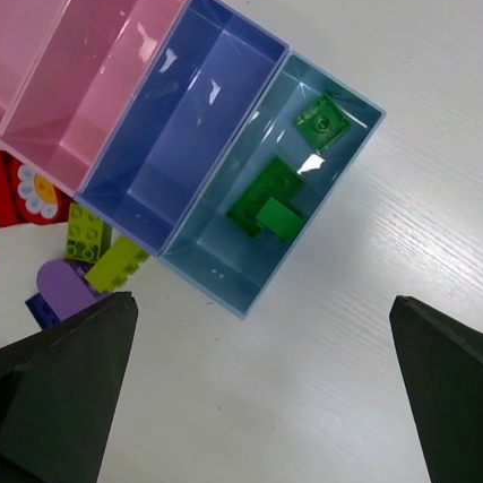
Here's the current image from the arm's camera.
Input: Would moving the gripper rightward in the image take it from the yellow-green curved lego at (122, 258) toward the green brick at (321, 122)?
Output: Yes
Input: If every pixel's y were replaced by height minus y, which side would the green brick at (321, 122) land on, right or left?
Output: Right
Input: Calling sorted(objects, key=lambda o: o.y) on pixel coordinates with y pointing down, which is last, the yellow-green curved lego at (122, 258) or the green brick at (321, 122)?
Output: The yellow-green curved lego
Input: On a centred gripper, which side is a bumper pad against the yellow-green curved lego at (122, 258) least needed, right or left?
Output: Right
